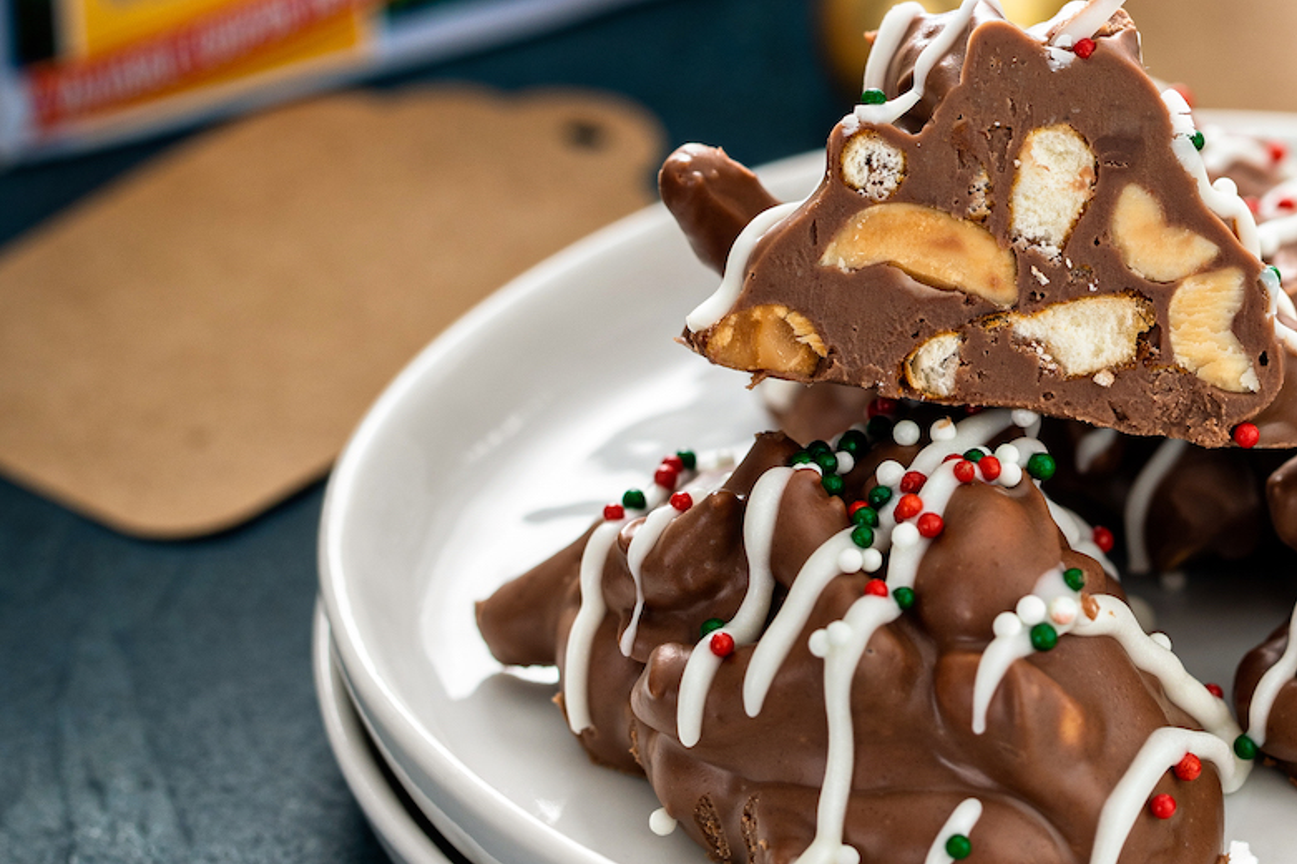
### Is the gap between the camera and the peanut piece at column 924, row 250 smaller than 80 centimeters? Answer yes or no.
yes

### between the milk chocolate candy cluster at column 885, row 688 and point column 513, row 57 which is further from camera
point column 513, row 57

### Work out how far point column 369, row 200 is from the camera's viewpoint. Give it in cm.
54.7 centimeters

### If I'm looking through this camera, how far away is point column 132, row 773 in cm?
46.6 centimeters

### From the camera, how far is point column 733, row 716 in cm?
41.6 centimeters

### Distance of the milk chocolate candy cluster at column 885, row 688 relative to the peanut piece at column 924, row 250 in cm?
3.6 centimeters

